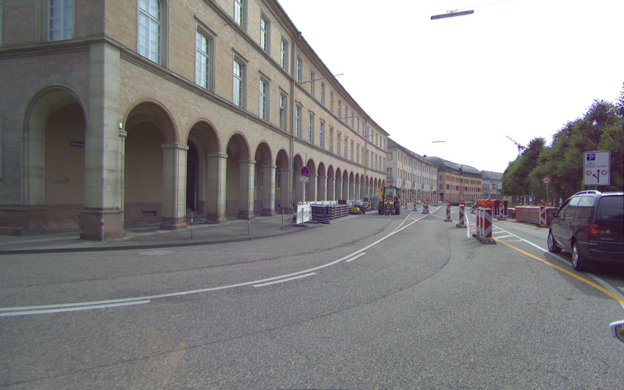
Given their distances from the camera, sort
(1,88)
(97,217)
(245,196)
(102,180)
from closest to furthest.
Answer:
(97,217) → (102,180) → (1,88) → (245,196)

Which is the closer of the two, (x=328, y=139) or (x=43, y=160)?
(x=43, y=160)

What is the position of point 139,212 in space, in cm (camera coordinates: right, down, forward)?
(-832, 71, 1526)

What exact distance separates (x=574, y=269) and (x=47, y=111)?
53.2ft

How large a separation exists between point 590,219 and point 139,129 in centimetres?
1672

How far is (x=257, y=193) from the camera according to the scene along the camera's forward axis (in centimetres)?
2671

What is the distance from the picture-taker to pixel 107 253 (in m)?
8.12

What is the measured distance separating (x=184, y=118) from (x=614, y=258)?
14.1 m

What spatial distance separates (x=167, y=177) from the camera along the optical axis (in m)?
13.0

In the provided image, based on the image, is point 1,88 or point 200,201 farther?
point 200,201

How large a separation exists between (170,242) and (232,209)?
13181mm

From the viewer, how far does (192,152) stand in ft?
64.5

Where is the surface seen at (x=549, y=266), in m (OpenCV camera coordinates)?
(5.34, 1.51, 7.28)

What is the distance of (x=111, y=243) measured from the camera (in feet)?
29.7

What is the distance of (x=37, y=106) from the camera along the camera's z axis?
35.2ft

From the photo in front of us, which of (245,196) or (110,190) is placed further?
(245,196)

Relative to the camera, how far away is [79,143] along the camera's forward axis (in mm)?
12321

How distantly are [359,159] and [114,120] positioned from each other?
1594 inches

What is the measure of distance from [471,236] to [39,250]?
1410 cm

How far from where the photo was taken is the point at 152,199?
52.5 ft

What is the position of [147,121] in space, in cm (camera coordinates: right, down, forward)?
(-815, -356, 1559)

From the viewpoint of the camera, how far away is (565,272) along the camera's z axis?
6693 mm

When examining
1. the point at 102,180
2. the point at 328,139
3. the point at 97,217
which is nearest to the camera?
the point at 97,217
